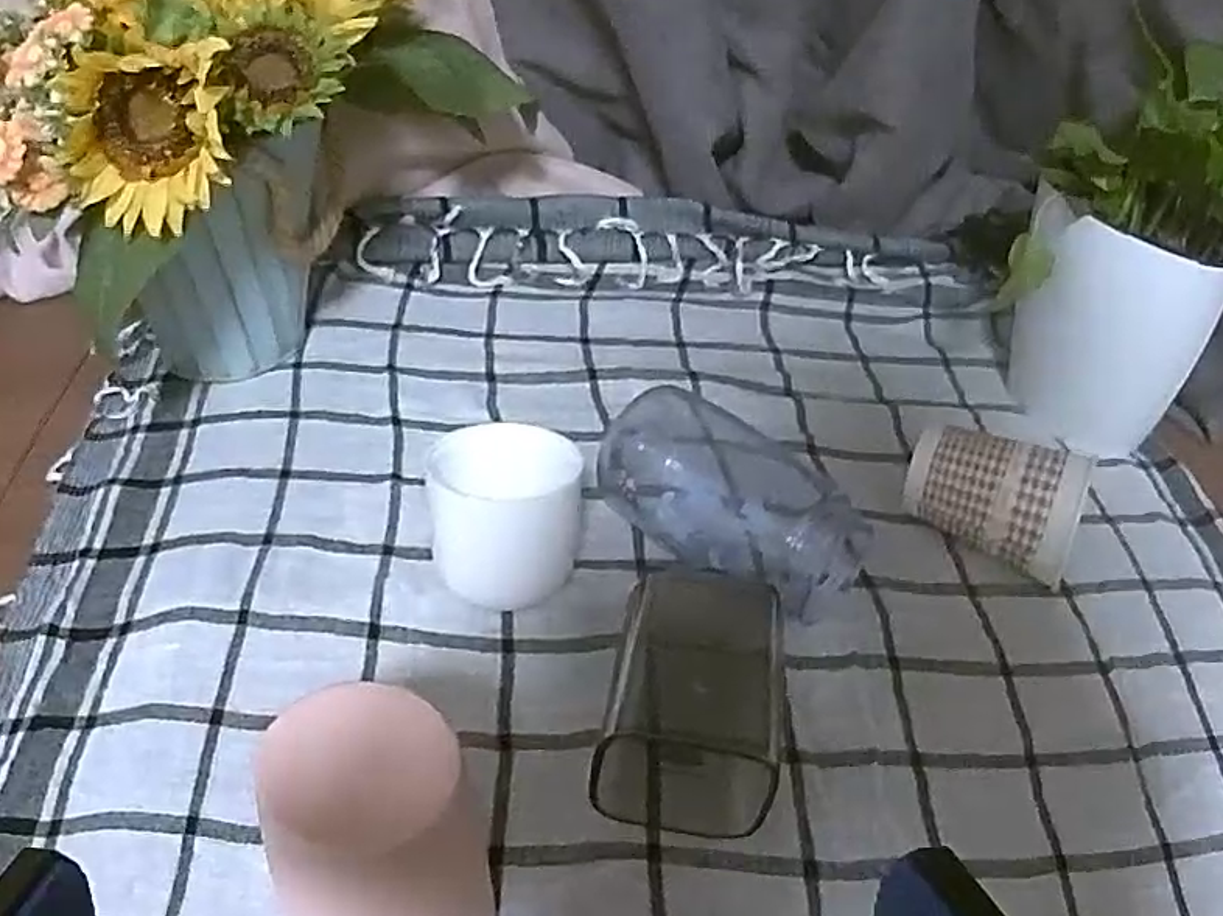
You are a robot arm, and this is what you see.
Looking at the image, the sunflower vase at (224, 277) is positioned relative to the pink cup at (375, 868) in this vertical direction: up.
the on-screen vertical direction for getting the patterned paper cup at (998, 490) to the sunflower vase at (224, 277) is up
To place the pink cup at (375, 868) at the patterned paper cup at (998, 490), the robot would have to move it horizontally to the right in the image.
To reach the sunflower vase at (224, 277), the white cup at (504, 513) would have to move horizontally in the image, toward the left.
